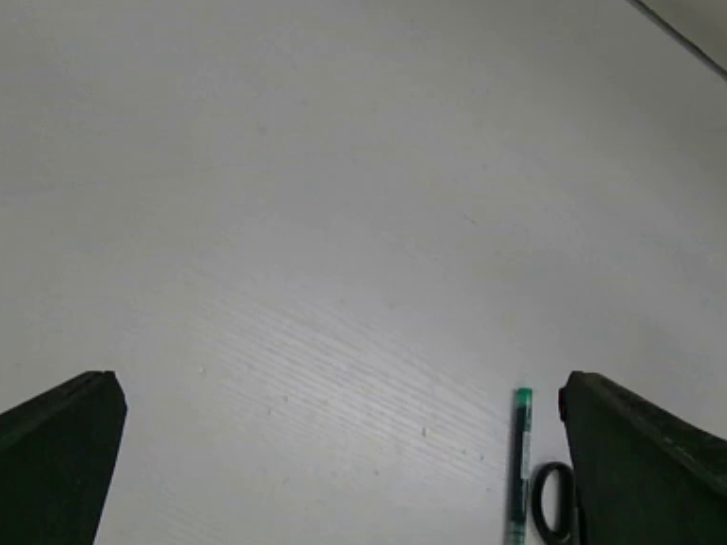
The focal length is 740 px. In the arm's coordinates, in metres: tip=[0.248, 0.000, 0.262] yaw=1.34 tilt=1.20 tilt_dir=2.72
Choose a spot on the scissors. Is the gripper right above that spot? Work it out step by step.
Scissors: pixel (565, 536)
Going straight down, the gripper lands at: (145, 463)
Gap right in the image ≈ 0.260 m
Gap up in the image ≈ -0.041 m
Image right, in the arm's axes = (cos(yaw), sin(yaw)) = (cos(1.34), sin(1.34)) = (0.229, 0.973)
Image up, in the arm's axes = (-sin(yaw), cos(yaw)) = (-0.973, 0.229)
Move = gap right · image right + gap up · image up = 0.260 · (0.229, 0.973) + (-0.041) · (-0.973, 0.229) = (0.099, 0.244) m
New position = tip + move = (0.248, 0.000) + (0.099, 0.244) = (0.347, 0.244) m
Length of the move = √(0.099² + 0.244²) = 0.263 m
Lined up (within 0.02 m)? 0.263 ≥ 0.02, so no
